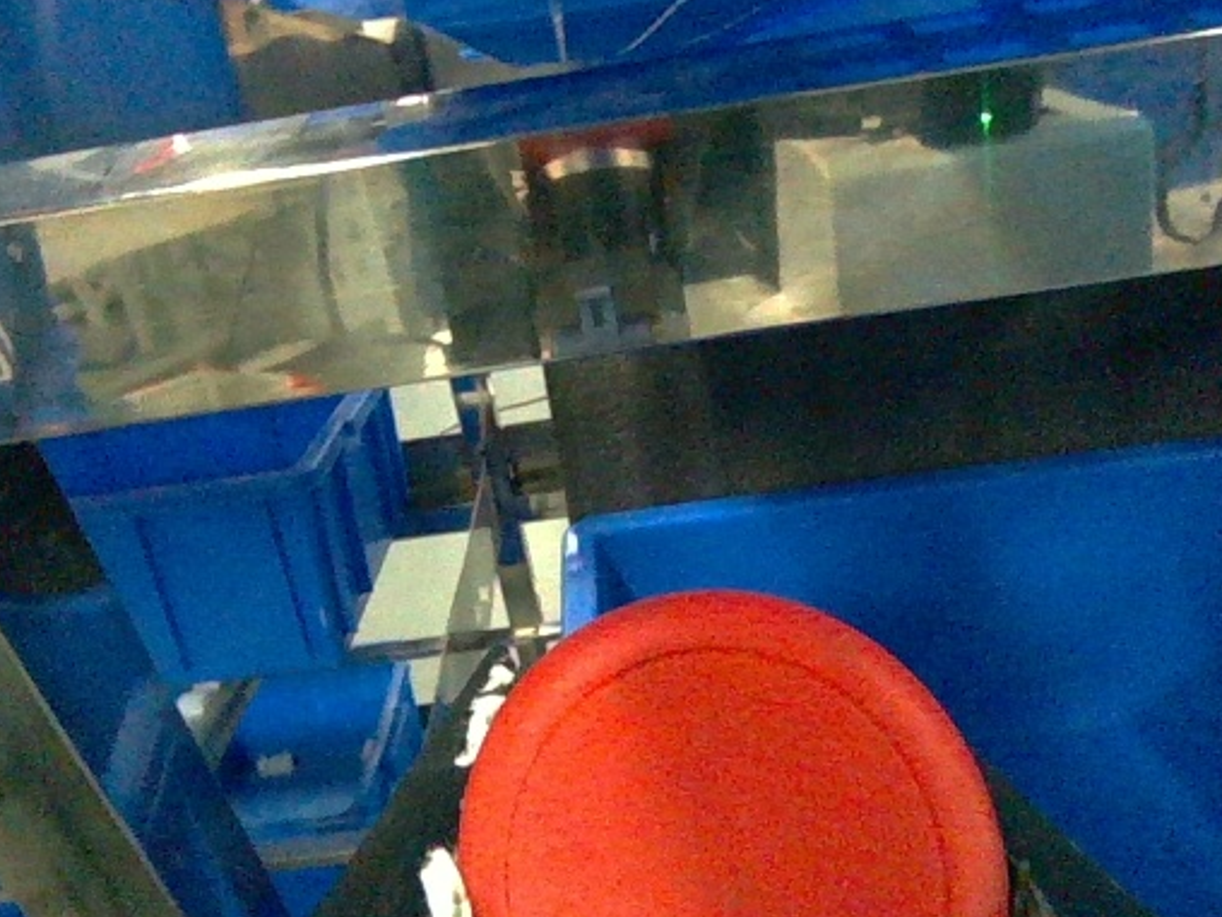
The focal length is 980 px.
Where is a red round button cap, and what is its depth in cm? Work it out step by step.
Pixel: (725, 812)
Opposite edges: (465, 803), (989, 803)
Size in the image = 989 - 465 = 524 px
Physical size ≈ 3.7 cm
Distance from the camera = focal length · physical size / size in the image = 980 · 3.7 / 524 = 6.9 cm
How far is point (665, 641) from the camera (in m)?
0.073
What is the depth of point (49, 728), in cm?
20.1
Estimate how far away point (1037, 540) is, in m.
0.487
